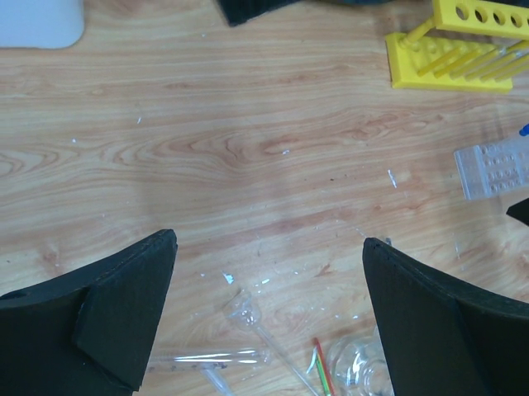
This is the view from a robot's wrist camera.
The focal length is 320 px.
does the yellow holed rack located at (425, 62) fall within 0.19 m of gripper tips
no
